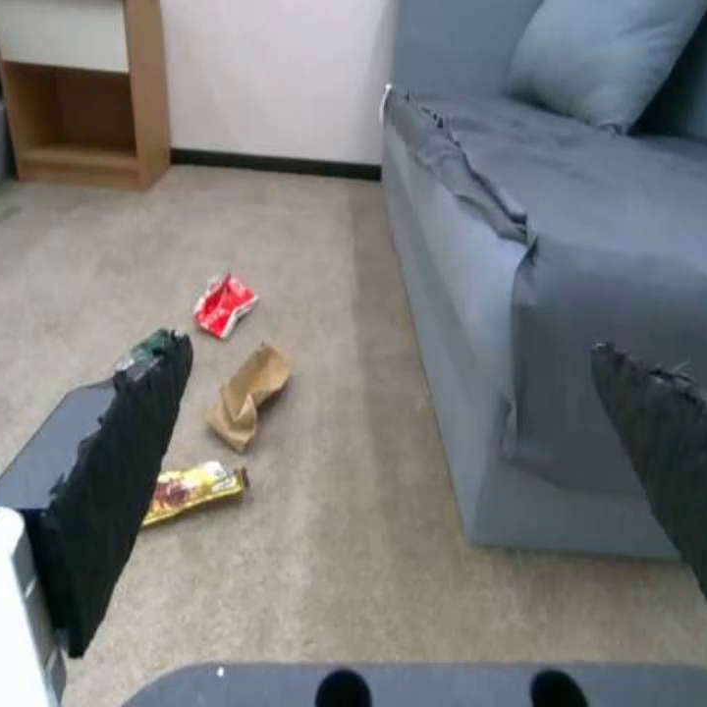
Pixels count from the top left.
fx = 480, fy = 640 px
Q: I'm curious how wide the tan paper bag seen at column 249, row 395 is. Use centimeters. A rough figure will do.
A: 7 centimeters
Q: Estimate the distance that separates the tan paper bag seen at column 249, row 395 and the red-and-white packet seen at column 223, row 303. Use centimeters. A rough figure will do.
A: 32 centimeters
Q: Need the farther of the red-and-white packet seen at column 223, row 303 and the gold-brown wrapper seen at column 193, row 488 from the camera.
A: the red-and-white packet
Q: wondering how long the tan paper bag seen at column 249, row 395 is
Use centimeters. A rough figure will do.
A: 16 centimeters
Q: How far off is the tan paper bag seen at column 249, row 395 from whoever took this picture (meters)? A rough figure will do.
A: 0.70 meters
